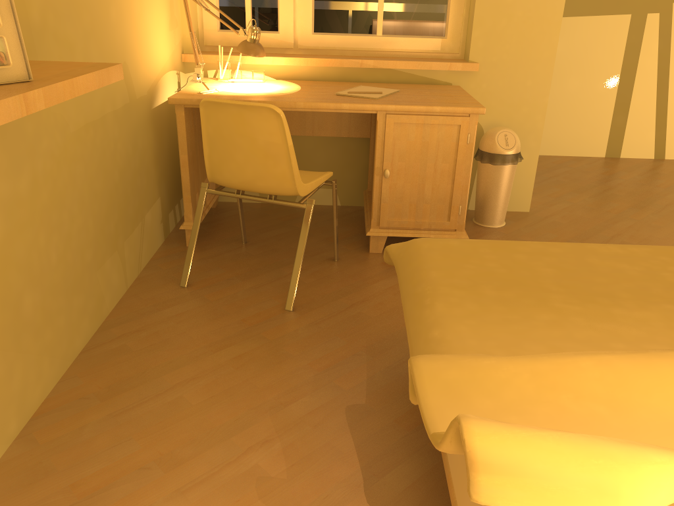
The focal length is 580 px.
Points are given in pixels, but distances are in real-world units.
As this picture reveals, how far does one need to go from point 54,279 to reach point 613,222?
2921 millimetres

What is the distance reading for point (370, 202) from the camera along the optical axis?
125 inches

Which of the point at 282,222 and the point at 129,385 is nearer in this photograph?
the point at 129,385

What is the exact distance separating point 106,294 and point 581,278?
5.51 feet

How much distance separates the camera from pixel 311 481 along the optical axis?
1.51 m

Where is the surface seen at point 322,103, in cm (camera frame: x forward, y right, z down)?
(255, -6, -66)

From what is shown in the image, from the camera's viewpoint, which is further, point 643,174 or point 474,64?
point 643,174

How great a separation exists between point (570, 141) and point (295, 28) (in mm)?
2597

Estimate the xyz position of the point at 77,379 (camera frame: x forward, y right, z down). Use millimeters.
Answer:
(1877, -833, 408)

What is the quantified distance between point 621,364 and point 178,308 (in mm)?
1648

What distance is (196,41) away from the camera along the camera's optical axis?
10.5 feet

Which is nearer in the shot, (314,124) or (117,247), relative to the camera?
(117,247)

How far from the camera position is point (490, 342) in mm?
1359

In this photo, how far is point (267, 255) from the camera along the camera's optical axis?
280cm

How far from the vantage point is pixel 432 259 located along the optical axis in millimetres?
1778

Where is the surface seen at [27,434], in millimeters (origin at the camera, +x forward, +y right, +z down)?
(1643, -872, 511)

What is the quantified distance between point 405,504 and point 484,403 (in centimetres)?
46

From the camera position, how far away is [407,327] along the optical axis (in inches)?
60.8

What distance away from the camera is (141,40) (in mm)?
2515

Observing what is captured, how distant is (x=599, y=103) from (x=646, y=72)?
1.29 feet

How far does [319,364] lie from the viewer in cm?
199

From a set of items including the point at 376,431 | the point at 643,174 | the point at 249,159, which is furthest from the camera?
the point at 643,174

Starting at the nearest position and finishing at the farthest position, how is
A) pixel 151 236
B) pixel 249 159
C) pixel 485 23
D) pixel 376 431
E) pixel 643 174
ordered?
pixel 376 431
pixel 249 159
pixel 151 236
pixel 485 23
pixel 643 174
